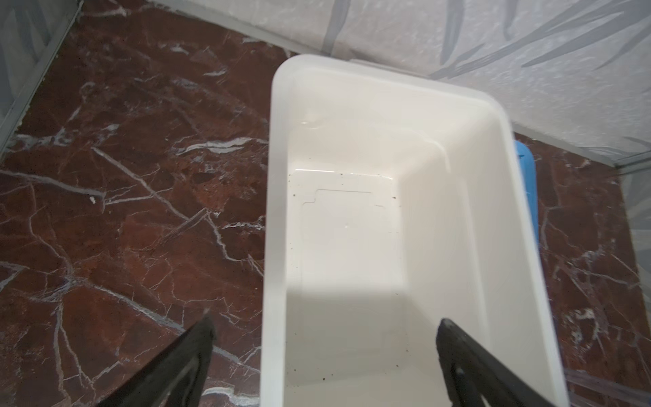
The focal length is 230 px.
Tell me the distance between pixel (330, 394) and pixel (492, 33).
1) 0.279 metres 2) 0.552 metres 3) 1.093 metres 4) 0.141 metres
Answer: 2)
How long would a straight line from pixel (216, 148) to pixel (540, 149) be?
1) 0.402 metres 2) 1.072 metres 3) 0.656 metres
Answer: 3)
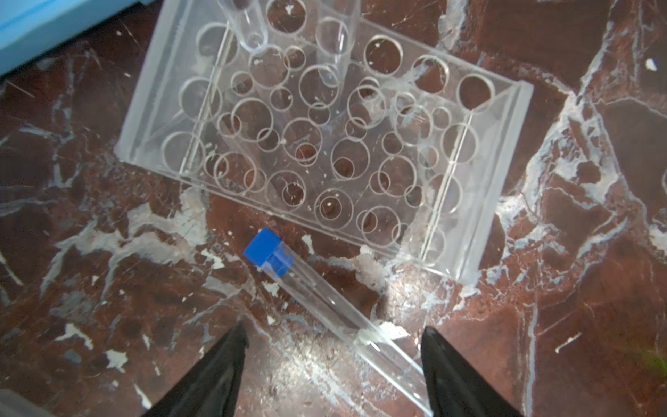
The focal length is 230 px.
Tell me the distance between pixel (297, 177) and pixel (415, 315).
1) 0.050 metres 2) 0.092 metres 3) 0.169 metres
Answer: 2)
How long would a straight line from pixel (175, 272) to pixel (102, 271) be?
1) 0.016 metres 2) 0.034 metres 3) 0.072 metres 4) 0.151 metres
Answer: 2)
